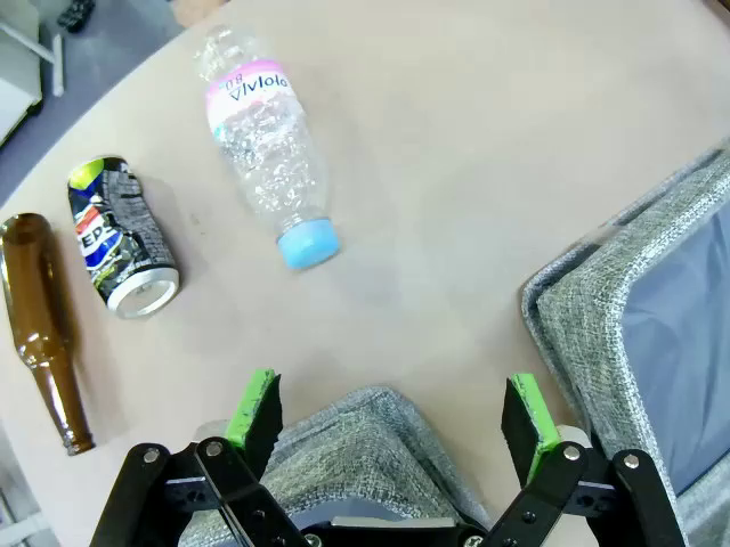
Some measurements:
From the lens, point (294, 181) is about 9.9 inches away.
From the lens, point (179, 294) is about 10.4 inches away.
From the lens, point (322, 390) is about 9.6 inches away.
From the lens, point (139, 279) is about 9.0 inches away.
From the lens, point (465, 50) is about 9.7 inches away.
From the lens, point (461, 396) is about 9.1 inches away.
